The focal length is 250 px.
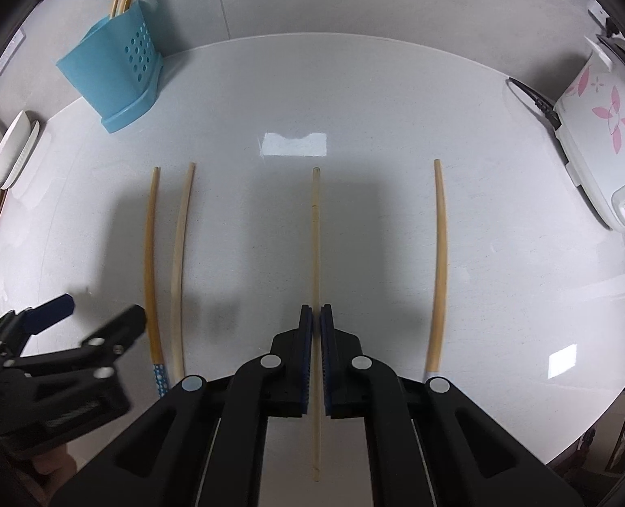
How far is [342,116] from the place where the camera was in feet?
0.641

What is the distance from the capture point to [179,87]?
0.714 ft

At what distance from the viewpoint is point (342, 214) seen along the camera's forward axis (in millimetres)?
169

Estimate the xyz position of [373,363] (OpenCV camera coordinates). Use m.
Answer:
(0.021, 0.038, 0.078)

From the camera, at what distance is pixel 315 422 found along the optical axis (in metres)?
0.132

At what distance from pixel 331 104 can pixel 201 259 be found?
0.174 metres

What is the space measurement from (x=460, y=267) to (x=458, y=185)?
7.1 centimetres

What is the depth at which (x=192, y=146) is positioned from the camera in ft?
0.620

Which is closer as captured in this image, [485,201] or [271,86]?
[485,201]

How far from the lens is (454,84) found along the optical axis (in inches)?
8.52

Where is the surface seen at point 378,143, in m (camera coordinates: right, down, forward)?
(0.054, -0.091, 0.187)

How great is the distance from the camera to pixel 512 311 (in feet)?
0.482

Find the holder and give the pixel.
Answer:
(110, 75)

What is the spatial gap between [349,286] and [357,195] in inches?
2.57

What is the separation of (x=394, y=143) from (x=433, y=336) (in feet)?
0.503

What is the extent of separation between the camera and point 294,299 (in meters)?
0.154

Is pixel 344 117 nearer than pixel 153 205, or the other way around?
pixel 153 205
